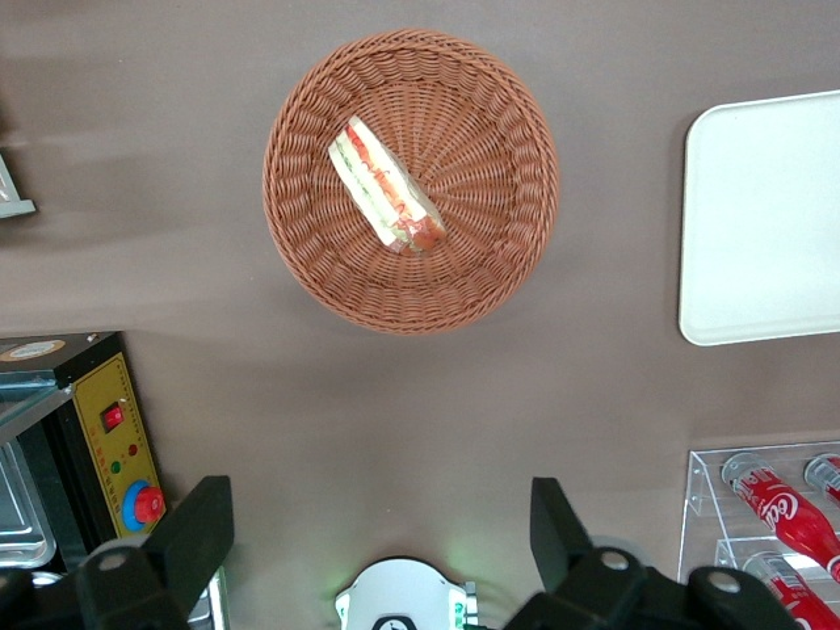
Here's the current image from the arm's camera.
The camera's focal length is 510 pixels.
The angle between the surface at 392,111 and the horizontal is 5 deg.
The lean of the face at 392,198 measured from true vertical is 48 deg.
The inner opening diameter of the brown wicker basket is 0.27 m.
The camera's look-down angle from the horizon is 72 deg.
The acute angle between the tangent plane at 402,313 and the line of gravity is 35 deg.
